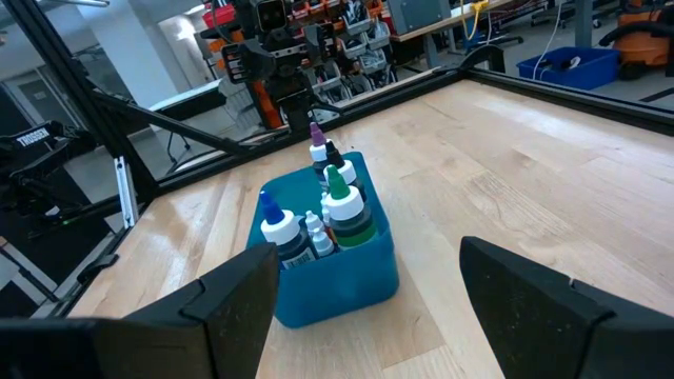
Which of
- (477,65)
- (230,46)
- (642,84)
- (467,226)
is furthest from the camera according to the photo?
(642,84)

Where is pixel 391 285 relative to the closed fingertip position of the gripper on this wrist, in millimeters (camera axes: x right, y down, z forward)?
(31, 60, 175)

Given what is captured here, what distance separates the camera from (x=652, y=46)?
2.411m

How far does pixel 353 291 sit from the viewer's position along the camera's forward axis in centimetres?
28.0

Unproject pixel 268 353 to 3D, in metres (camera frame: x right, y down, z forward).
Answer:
(-0.062, 0.136, 0.285)

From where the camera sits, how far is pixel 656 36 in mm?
2370

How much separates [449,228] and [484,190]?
0.251 feet

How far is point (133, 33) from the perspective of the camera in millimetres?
3960

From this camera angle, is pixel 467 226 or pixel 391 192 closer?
pixel 467 226

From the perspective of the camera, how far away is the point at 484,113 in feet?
1.866

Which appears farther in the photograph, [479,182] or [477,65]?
[477,65]

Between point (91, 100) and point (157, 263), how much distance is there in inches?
16.16

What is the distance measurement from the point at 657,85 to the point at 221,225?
310.5cm

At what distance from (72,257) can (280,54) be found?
3.571m

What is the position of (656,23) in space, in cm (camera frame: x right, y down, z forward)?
(217.7, -115.6, 234.4)

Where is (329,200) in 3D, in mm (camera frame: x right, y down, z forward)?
(-9, 7, 262)

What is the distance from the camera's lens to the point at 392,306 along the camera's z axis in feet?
0.923

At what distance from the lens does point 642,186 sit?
0.303 meters

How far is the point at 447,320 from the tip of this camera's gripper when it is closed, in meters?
0.178

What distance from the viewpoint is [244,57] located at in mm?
499

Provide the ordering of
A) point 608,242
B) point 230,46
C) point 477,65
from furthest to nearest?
point 477,65
point 230,46
point 608,242

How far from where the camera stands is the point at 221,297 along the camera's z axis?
0.065 metres

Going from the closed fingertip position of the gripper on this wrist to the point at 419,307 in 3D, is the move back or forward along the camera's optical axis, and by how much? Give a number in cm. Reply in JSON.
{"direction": "forward", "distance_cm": 16.2}

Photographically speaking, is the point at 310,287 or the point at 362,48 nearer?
the point at 310,287

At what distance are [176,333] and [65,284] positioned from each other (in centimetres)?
380.9

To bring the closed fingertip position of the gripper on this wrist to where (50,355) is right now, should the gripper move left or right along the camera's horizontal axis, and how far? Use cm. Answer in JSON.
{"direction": "left", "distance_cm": 4.1}

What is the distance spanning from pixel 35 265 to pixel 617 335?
12.277 ft
